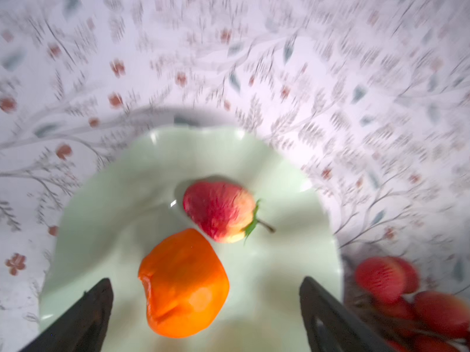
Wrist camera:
Prompt: If a spotlight crossed the photo starting at the left edge, would it light the fruit bowl at (x=124, y=211) before or after lighting the centre? Return JSON.
Response: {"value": "before"}

Prompt: To centre the red strawberry at (x=379, y=275) in the shot, which way should the camera pan, right or left? Return JSON.
Response: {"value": "right"}

